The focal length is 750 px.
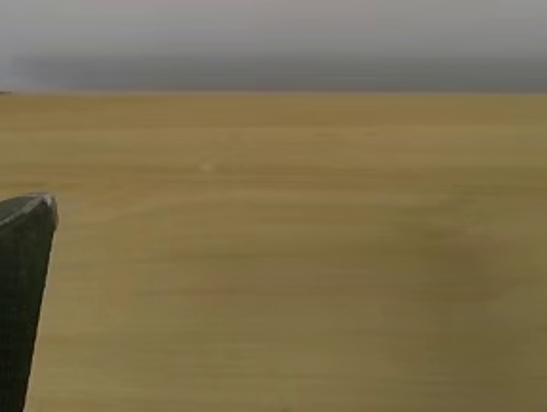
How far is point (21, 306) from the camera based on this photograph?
0.087m

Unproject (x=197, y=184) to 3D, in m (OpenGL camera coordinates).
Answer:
(-0.023, 0.007, -0.225)

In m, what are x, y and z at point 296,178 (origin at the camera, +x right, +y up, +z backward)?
(0.006, 0.008, -0.220)

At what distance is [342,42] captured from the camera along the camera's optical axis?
23.5 cm

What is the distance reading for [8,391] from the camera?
0.081 meters

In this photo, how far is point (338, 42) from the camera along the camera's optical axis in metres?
0.235

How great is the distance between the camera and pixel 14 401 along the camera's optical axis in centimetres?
8.2

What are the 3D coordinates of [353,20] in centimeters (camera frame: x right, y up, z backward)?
(2.4, 5.7, -22.9)

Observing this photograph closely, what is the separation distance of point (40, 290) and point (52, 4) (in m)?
0.178

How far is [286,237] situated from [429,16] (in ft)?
0.267

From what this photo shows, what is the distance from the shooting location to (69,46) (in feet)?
0.848

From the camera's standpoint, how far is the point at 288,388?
16.6cm

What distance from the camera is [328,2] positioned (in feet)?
0.742

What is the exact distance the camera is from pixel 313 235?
20.0cm
